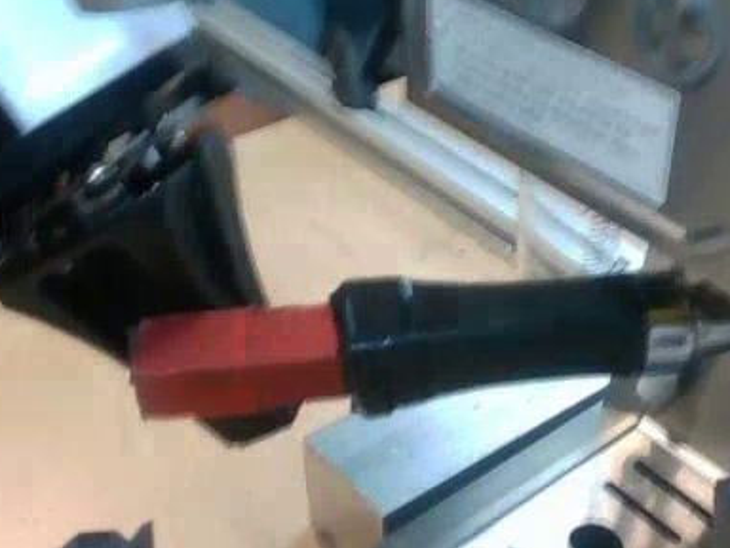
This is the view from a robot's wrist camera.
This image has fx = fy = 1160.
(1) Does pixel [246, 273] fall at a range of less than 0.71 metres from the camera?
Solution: yep
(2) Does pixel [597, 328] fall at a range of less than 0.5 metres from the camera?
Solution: yep
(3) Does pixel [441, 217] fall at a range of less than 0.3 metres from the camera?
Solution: nope
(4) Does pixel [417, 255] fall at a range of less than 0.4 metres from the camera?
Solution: nope
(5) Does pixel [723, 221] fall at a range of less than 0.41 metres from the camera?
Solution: yep
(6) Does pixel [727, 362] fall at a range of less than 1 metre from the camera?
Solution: yep
